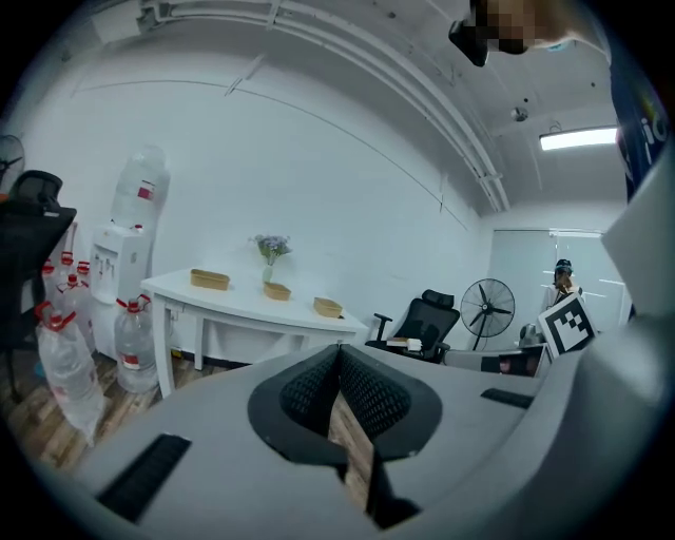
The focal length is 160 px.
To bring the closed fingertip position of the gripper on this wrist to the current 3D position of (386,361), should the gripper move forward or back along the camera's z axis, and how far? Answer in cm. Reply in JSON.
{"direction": "back", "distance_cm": 2.8}

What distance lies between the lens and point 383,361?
8.3 centimetres

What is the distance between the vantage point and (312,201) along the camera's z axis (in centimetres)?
115.8

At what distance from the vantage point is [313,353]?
0.310 ft

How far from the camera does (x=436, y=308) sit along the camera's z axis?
4.978ft

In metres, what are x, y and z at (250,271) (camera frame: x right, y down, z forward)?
(-0.602, 0.016, 1.037)

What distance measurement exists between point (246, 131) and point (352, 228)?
1.16 m

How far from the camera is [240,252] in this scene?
99.8cm

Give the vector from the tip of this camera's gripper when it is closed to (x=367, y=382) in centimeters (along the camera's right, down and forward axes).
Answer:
(0.9, 0.8, -3.4)

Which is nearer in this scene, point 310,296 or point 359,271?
point 310,296

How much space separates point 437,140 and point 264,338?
3.24 m

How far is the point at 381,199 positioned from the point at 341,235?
559 mm

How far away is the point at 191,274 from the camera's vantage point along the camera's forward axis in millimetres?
509

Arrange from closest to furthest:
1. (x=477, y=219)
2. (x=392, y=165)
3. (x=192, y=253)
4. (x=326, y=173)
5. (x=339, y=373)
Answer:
(x=339, y=373), (x=192, y=253), (x=326, y=173), (x=392, y=165), (x=477, y=219)

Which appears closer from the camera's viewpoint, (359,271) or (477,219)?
(359,271)

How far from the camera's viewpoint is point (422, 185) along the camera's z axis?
1639mm

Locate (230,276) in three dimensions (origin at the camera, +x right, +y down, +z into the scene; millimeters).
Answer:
(-637, 45, 856)

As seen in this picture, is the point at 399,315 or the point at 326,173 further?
the point at 399,315

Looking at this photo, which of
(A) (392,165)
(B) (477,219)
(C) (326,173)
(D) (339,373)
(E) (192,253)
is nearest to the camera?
(D) (339,373)

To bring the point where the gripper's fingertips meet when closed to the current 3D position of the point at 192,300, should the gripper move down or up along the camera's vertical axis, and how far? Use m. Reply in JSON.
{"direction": "down", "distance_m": 0.050}

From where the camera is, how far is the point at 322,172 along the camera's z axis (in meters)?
1.16

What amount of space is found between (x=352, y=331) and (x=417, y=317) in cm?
119.9

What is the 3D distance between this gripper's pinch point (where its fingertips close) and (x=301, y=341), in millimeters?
1271

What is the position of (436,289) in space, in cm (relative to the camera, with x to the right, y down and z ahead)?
(131.6, 26.8, 190.8)

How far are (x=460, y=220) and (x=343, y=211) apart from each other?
2034 millimetres

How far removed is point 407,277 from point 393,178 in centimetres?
105.5

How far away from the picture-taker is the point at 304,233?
3.811ft
